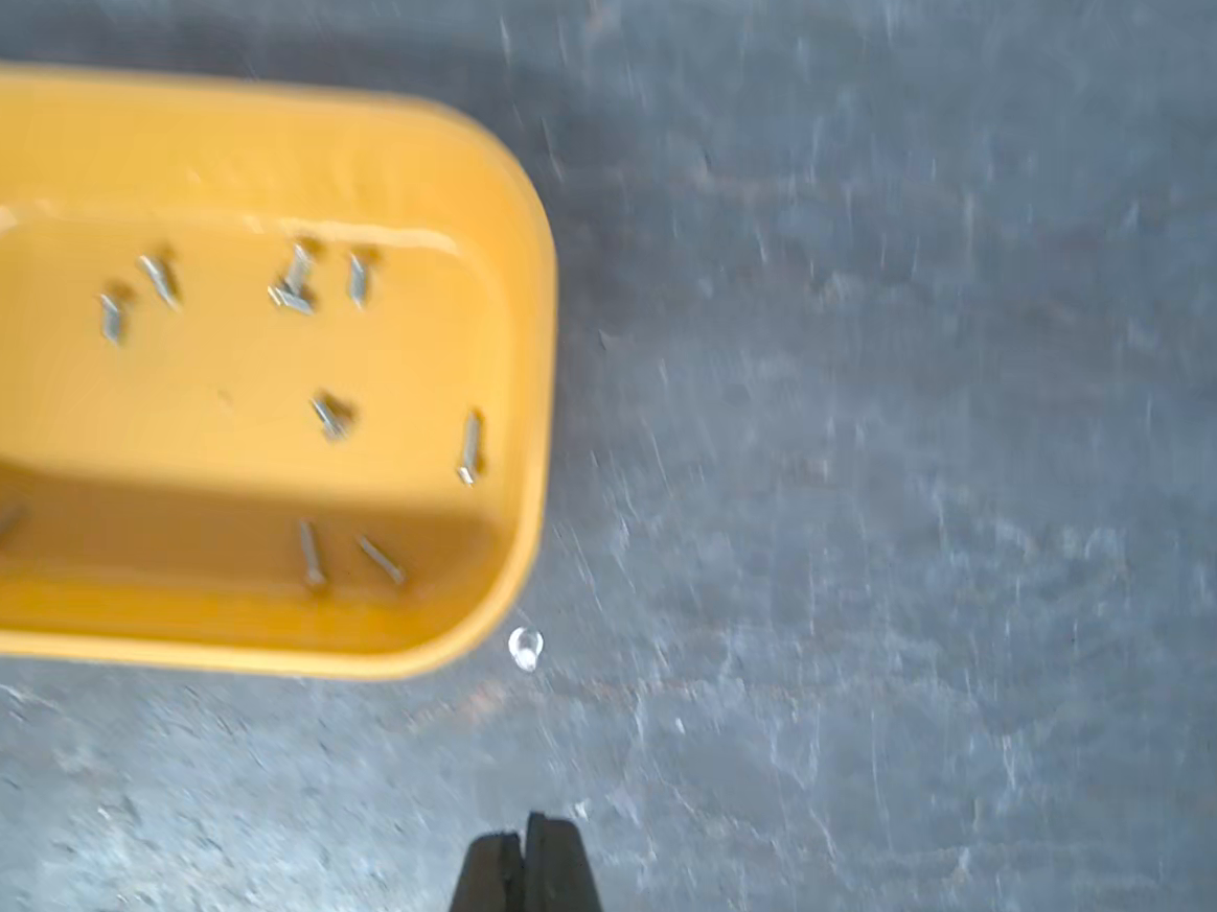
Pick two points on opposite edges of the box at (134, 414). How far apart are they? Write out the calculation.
Actual size ≈ 16.6 cm
Edge pixels: (115, 660), (162, 77)
Apparent size = √((162 - 115)² + (660 - 77)²) = 585 px
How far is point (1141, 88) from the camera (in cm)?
29.2
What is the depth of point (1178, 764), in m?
0.28
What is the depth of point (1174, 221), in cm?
28.9
